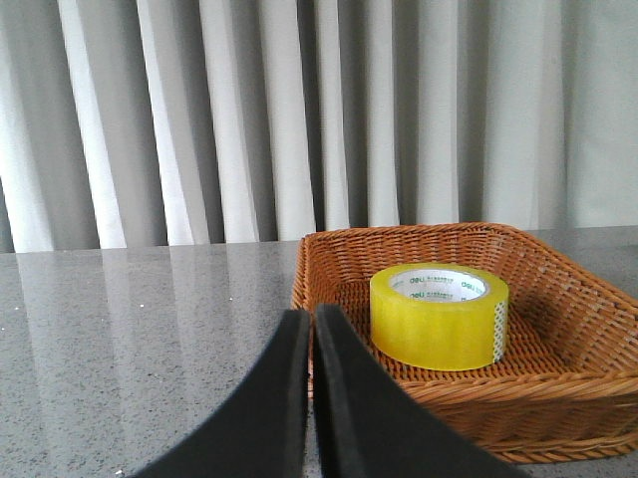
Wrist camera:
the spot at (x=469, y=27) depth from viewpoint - 73.9cm
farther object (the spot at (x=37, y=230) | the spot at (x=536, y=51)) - the spot at (x=37, y=230)
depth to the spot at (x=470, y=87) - 76.6cm
